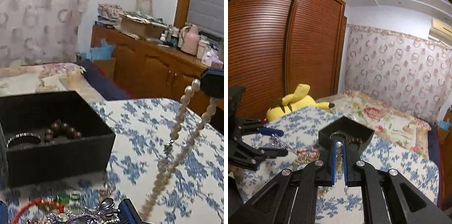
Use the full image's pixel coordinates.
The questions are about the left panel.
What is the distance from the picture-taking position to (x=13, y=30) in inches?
74.84

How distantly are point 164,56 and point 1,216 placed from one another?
5.663 ft

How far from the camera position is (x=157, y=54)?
172.8 centimetres

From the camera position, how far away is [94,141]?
0.843 feet

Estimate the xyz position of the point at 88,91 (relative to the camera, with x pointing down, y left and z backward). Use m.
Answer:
(-0.116, 0.128, -1.273)

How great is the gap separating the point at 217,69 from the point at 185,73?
1472mm

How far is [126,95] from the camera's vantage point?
1.304 metres

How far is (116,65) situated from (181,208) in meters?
1.943

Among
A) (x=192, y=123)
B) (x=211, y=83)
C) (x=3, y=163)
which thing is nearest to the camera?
(x=211, y=83)

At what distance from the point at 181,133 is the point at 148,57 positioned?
145.6 cm

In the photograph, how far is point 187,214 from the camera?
0.257 metres

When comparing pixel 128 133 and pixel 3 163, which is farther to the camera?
pixel 128 133

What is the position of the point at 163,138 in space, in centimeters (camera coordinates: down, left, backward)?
(4.4, -9.4, -40.6)

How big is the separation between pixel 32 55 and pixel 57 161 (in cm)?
209.5

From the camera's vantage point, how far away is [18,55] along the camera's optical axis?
6.686 ft

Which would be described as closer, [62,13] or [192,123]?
[192,123]

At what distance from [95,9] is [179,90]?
52.60 inches

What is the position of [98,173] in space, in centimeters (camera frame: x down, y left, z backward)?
(7.9, 1.6, -28.9)

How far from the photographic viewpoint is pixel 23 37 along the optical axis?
1982 millimetres

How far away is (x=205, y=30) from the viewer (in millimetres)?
1843

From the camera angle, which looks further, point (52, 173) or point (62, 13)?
point (62, 13)

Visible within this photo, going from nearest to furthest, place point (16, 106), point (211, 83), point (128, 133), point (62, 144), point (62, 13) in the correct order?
point (211, 83) → point (62, 144) → point (16, 106) → point (128, 133) → point (62, 13)

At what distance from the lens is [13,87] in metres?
1.132
